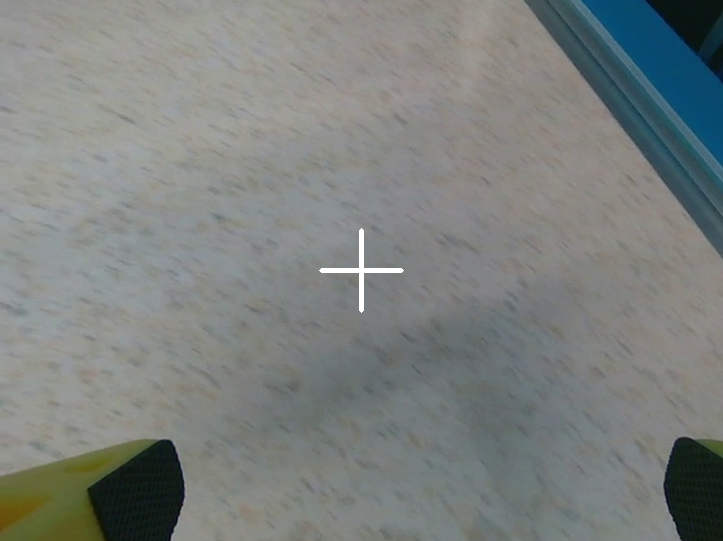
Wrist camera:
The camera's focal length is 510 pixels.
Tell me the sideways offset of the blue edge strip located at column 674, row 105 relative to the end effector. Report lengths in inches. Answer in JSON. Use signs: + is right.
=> {"right_in": 5.7}
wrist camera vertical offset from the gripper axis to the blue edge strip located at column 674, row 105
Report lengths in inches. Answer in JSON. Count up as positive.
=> {"up_in": 1.3}
